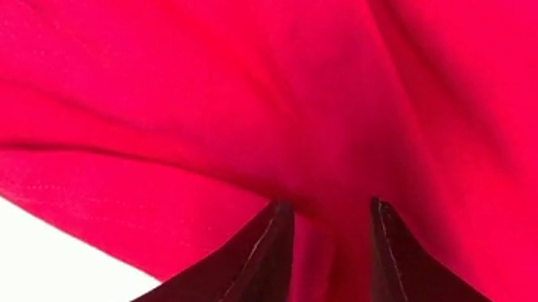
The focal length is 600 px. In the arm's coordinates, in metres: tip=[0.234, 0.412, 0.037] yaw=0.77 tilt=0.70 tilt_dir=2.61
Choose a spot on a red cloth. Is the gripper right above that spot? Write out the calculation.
Red cloth: pixel (528, 11)
Where the gripper would land: (340, 203)
Offset right in the picture ≈ 0.046 m
Offset up in the picture ≈ 0.050 m
Picture right, in the arm's axes = (cos(yaw), sin(yaw)) = (cos(0.77), sin(0.77)) = (0.718, 0.696)
Picture up, in the arm's axes = (-sin(yaw), cos(yaw)) = (-0.696, 0.718)
Move = offset right × picture right + offset up × picture up = 0.046 × (0.718, 0.696) + 0.050 × (-0.696, 0.718) = (-0.002, 0.068) m
Target = tip + move = (0.234, 0.412) + (-0.002, 0.068) = (0.232, 0.480) m
Distance to move = √((-0.002)² + 0.068²) = 0.068 m
Lined up (within 0.02 m)? 0.068 ≥ 0.02, so no
